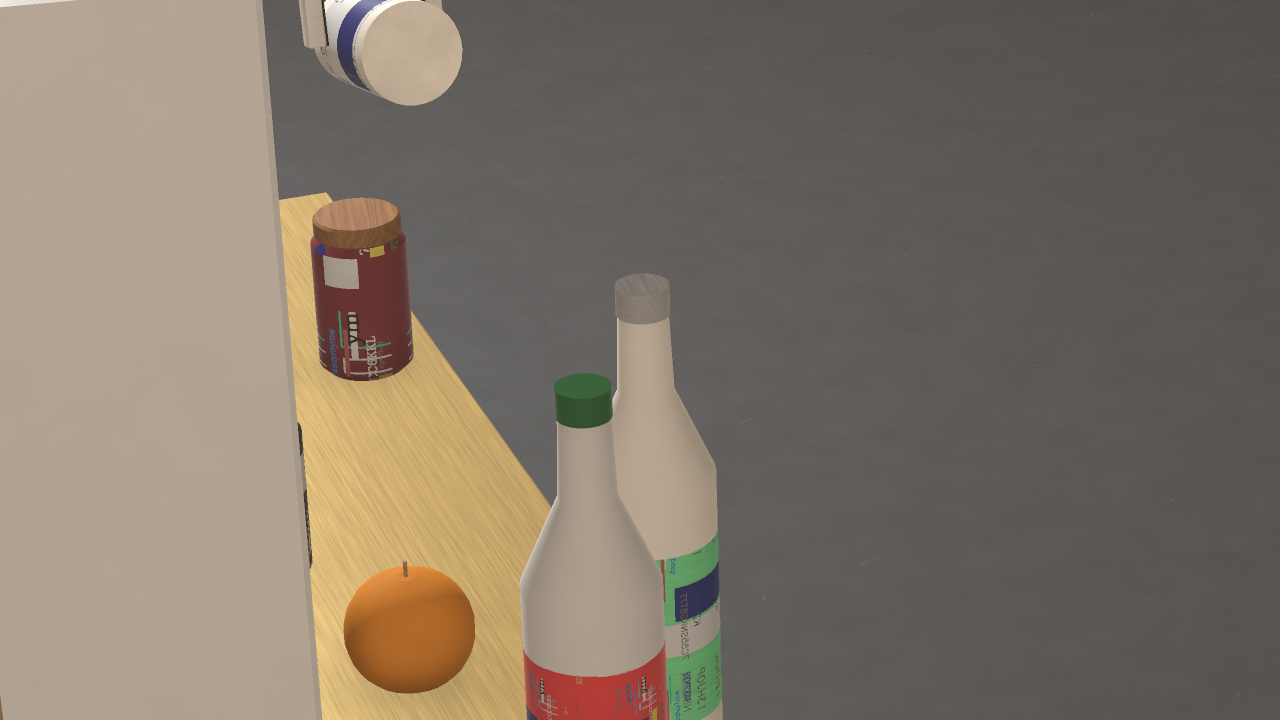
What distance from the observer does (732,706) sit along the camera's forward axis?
3236 mm

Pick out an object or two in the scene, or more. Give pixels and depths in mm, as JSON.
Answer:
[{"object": "bottle", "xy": [591, 582], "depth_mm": 1816}]

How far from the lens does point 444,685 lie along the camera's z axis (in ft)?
6.96

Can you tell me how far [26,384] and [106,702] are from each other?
19.9cm

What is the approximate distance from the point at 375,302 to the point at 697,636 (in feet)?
1.90

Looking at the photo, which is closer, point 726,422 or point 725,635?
point 725,635

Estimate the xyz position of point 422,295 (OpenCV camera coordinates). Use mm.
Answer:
(-254, -75, 4086)

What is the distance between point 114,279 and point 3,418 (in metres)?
0.10

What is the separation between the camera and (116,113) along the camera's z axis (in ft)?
5.86

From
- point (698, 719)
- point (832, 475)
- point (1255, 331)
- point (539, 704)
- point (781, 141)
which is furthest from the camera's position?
point (781, 141)

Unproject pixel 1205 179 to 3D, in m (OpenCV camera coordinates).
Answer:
(0.699, -0.223, 4.322)

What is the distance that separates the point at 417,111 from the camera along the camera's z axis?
4615 millimetres

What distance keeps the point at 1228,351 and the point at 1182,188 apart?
46.4 centimetres

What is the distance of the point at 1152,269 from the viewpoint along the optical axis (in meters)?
4.09

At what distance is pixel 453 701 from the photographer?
2104mm

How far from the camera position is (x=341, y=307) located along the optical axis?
8.126ft

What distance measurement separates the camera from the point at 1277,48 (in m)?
4.72

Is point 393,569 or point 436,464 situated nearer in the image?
point 393,569
